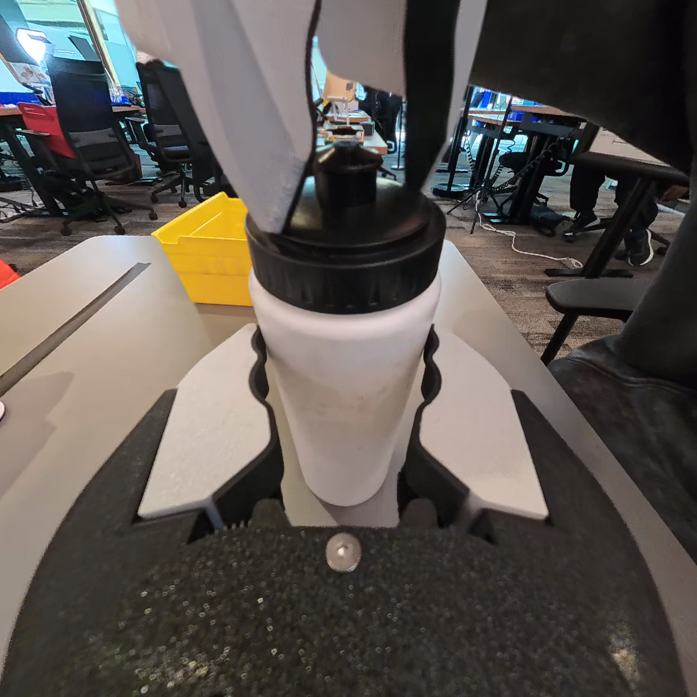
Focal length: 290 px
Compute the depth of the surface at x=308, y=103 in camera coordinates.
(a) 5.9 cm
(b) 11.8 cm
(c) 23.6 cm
(a) 5.9 cm
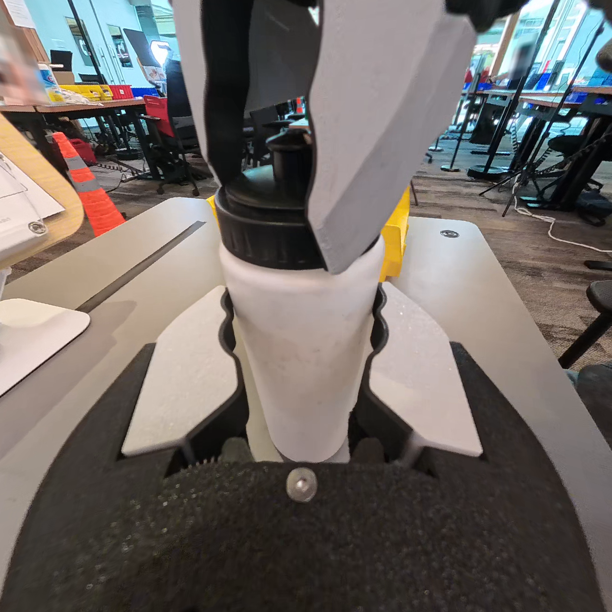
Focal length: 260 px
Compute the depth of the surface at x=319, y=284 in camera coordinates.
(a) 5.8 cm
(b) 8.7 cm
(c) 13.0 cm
(b) 8.7 cm
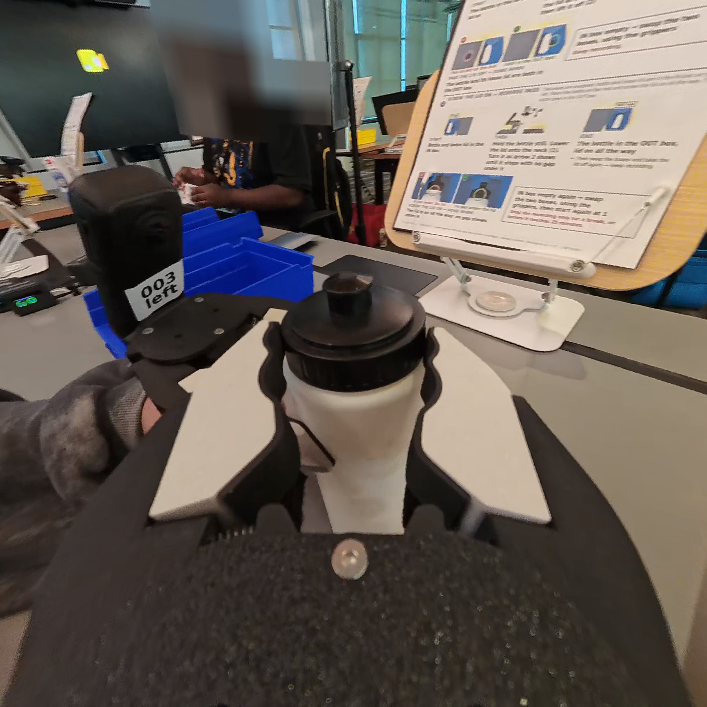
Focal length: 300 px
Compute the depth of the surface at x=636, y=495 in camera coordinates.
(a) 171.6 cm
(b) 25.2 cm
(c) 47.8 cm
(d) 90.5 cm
(b) 25.2 cm
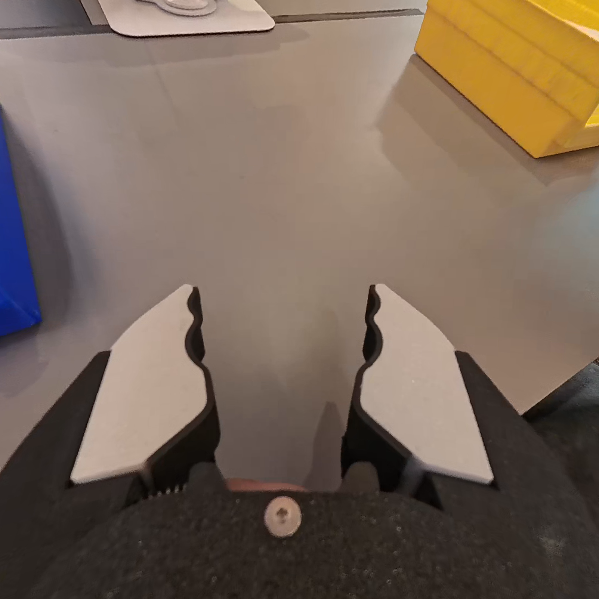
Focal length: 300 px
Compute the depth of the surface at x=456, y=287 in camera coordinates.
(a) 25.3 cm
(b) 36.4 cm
(a) 25.3 cm
